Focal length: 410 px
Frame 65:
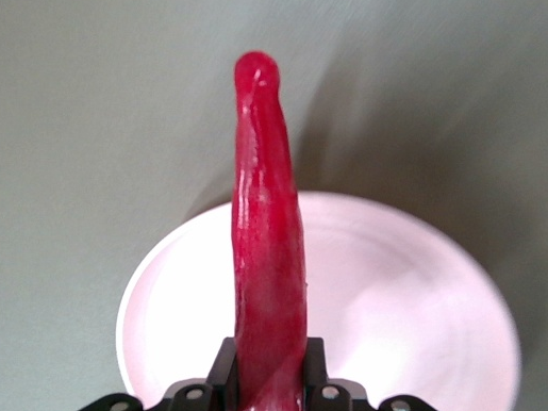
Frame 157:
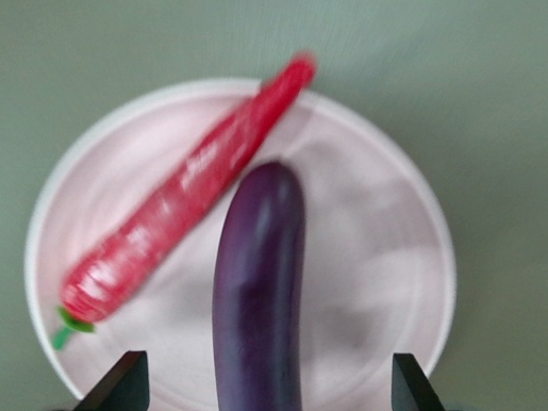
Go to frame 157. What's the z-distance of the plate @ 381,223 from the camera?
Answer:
7.6 inches.
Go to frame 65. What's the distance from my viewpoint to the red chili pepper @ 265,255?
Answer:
5.0 inches.
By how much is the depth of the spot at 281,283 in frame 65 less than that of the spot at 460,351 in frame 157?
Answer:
3.6 inches.
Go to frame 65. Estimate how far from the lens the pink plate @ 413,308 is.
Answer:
7.8 inches.
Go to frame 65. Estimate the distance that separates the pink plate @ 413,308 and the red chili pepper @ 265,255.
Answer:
4.2 inches.
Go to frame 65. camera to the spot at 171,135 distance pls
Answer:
7.7 inches.
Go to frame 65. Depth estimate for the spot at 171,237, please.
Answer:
7.4 inches.
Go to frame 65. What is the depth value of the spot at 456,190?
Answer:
7.2 inches.
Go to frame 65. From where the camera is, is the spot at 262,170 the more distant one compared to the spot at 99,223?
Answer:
No.
